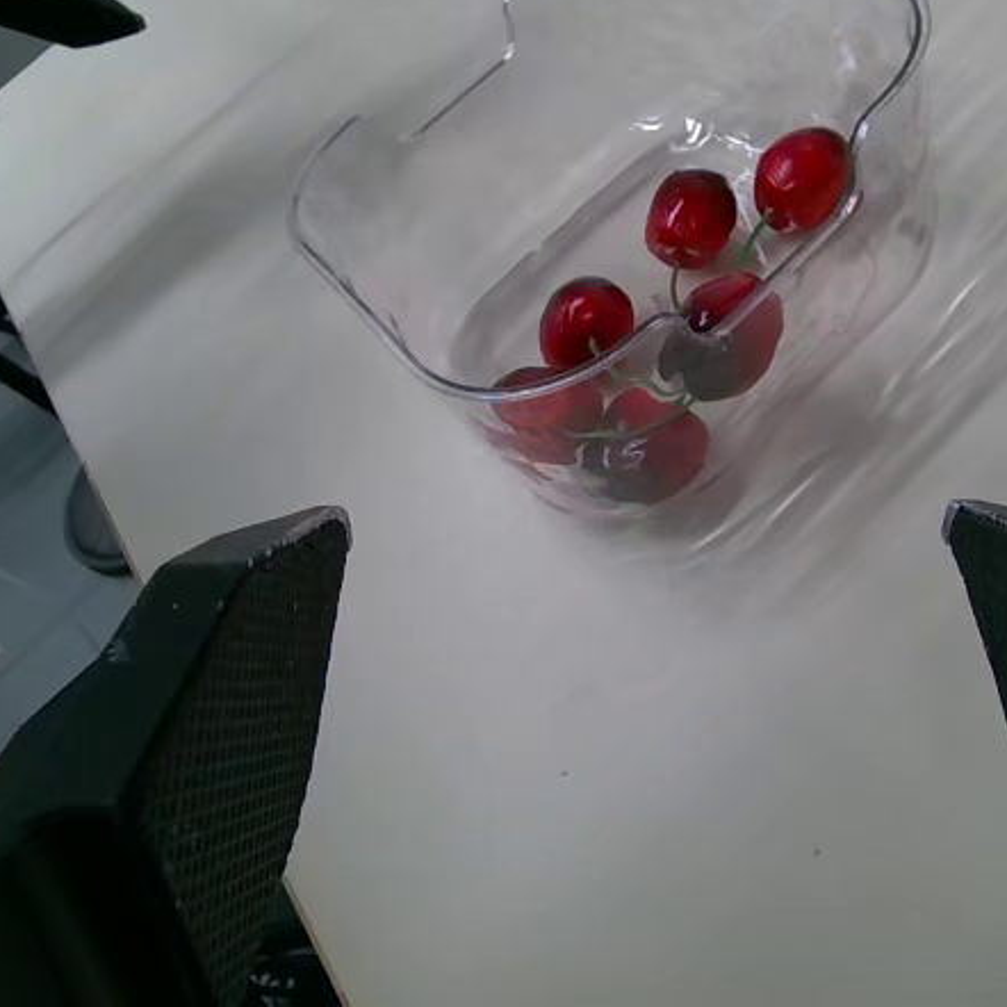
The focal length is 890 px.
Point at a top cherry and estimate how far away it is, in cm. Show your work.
Pixel: (798, 187)
Edges: (755, 179), (846, 179)
Apparent span = 846 - 755 = 91 px
Real span: about 2.7 cm
Depth = focal length * real span / apparent span = 890 * 2.7 / 91 = 26.4 cm
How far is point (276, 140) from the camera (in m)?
0.46
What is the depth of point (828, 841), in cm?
18.5
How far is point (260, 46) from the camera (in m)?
0.53
